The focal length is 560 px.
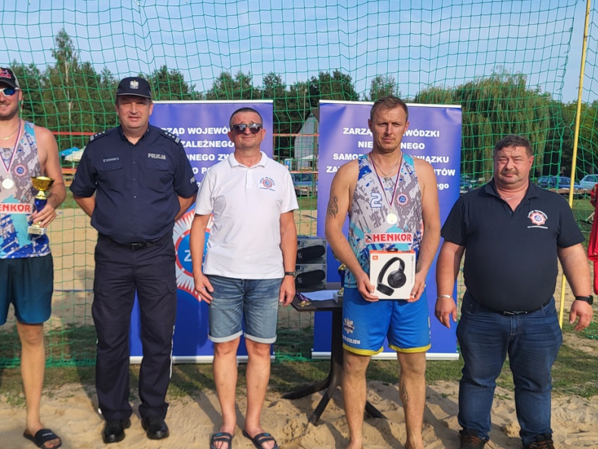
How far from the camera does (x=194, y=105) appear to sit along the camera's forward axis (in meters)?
4.39

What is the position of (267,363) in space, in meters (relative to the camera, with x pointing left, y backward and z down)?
(0.19, -3.36, 0.83)

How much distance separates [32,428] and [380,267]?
2.23 meters

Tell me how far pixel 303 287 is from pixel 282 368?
1.11 metres

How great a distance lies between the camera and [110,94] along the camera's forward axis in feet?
20.8

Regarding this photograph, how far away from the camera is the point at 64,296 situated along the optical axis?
6568mm

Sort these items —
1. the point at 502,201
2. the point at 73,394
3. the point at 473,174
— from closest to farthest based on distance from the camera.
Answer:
1. the point at 502,201
2. the point at 73,394
3. the point at 473,174

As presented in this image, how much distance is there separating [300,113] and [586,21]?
106 inches

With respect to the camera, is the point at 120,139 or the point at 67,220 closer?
the point at 120,139

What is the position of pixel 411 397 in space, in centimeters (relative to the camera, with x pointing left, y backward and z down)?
(-62, -317, 96)

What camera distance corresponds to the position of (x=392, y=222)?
302 cm

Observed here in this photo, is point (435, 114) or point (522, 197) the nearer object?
point (522, 197)

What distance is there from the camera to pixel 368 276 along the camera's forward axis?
2.98m

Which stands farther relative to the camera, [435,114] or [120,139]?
[435,114]

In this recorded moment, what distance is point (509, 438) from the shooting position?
3538mm

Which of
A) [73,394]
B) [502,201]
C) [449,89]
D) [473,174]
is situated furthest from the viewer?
[473,174]

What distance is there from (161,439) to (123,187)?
60.3 inches

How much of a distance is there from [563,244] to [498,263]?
373 mm

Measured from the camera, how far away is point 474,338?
10.7ft

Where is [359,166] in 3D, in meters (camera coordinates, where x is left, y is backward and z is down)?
(-0.33, -3.10, -0.32)

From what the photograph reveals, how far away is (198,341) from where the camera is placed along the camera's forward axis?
183 inches

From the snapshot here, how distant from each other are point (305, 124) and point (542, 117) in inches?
103

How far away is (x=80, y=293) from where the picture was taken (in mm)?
6762
